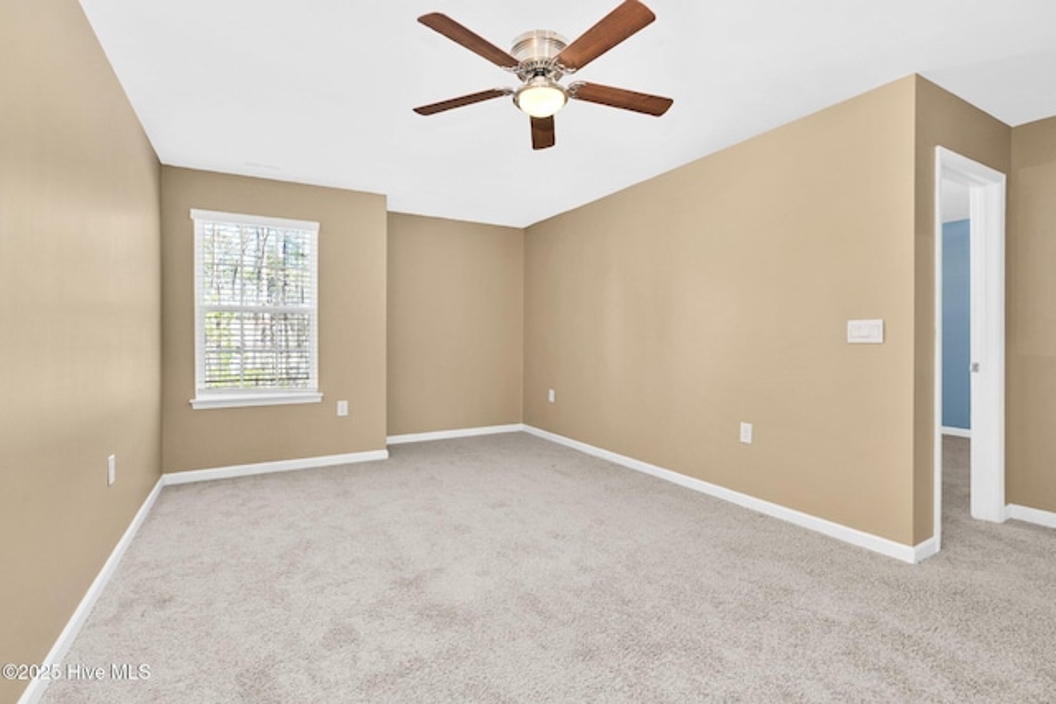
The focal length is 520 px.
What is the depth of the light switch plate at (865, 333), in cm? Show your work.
Edge pixels: (846, 331), (883, 331)
Physical span ≈ 19.6 cm
Span in pixels = 883 − 846 = 37 px
Depth = focal length × physical span ÷ span in pixels = 520 × 19.6 ÷ 37 = 275.5 cm
